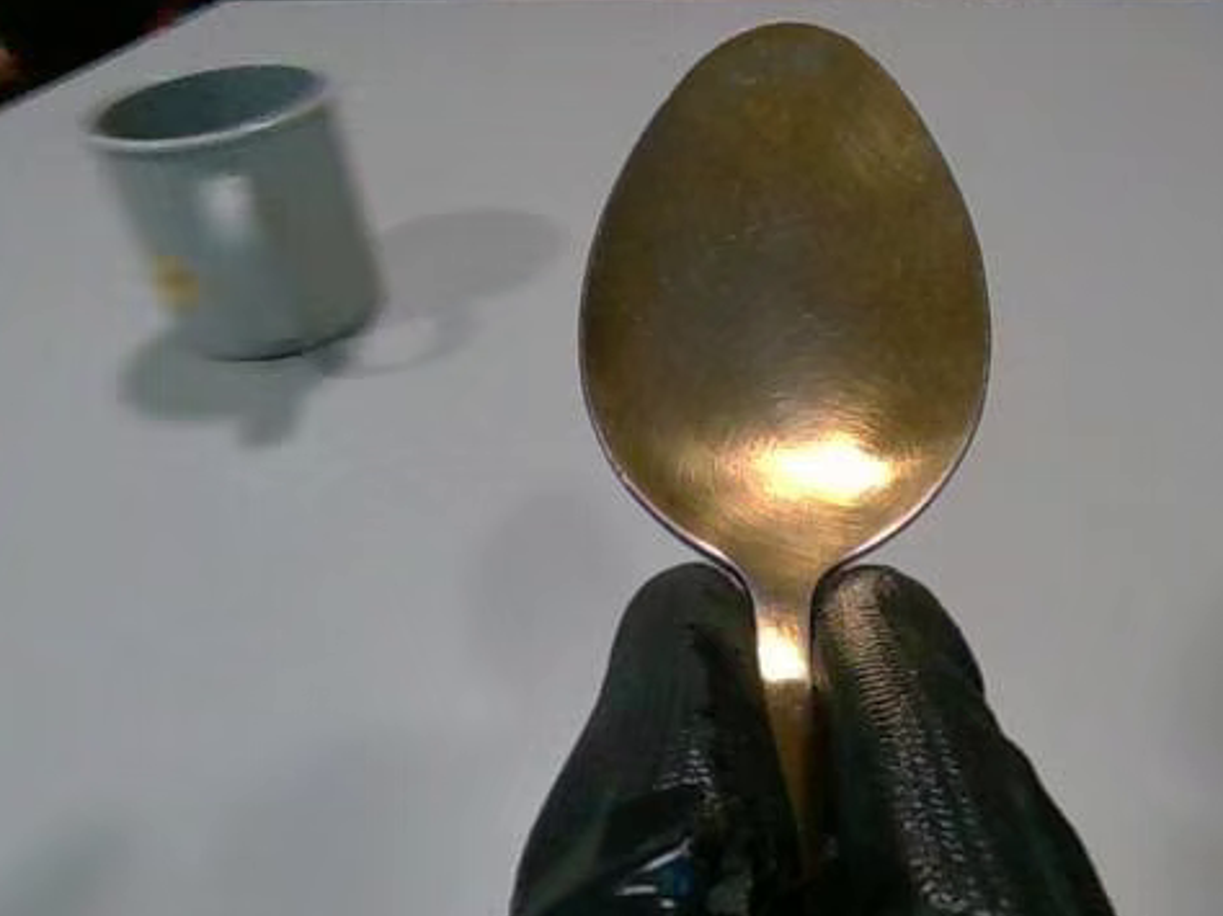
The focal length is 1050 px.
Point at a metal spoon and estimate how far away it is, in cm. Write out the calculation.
Location: (783, 318)
Opposite edges: (582, 356), (934, 489)
Apparent span = √((934 − 582)² + (489 − 356)²) = 376 px
Actual span ≈ 4.1 cm
Distance from the camera = focal length × actual span / apparent span = 1050 × 4.1 / 376 = 11.4 cm
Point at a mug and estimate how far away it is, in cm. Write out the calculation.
Location: (225, 163)
Opposite edges: (141, 241), (352, 182)
Apparent span = √((352 − 141)² + (241 − 182)²) = 219 px
Actual span ≈ 7.1 cm
Distance from the camera = focal length × actual span / apparent span = 1050 × 7.1 / 219 = 34.0 cm
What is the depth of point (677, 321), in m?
0.115
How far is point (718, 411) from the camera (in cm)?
11.3
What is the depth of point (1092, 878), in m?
0.065
